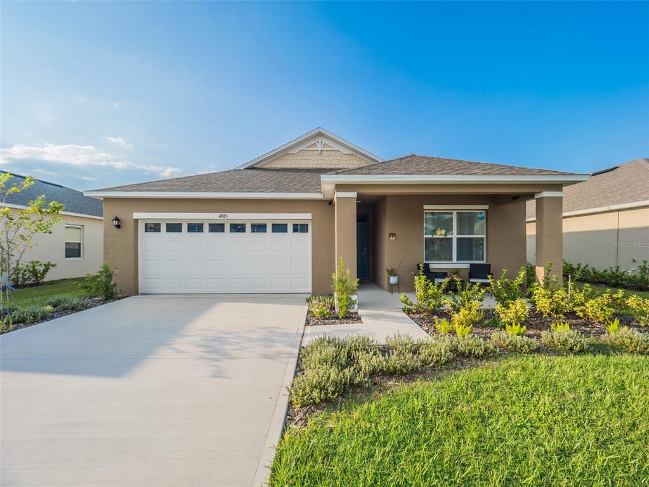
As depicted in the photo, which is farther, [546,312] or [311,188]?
[311,188]

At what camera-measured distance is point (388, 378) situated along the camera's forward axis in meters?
3.75

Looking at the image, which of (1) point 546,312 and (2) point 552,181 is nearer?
(1) point 546,312

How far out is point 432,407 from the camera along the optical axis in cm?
297

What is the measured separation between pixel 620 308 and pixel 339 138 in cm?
1059

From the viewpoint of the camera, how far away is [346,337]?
4895 mm

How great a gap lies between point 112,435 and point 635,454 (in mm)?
4484

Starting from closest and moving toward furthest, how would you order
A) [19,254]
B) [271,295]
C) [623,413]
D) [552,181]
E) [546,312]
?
[623,413] < [546,312] < [552,181] < [271,295] < [19,254]

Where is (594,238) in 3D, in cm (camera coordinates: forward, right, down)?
(1282, 1186, -21)

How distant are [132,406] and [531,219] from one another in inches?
744

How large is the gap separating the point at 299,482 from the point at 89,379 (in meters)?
3.35

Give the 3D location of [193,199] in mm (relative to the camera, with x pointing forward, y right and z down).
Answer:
(9695, -4367, -1466)

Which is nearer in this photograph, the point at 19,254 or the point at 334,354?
the point at 334,354

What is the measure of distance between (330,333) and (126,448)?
11.5 ft

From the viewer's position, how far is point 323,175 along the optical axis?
723cm

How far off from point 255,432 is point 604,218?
1604cm

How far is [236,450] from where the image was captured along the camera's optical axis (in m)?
2.50

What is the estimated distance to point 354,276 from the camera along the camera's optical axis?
739cm

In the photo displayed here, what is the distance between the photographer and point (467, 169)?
7812 millimetres

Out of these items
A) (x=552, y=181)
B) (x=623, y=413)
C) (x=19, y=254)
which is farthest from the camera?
(x=19, y=254)

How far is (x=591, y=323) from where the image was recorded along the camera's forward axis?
5.95m

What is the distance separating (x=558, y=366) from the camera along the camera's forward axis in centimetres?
388

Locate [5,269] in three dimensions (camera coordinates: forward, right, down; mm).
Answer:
(8258, -9039, 728)
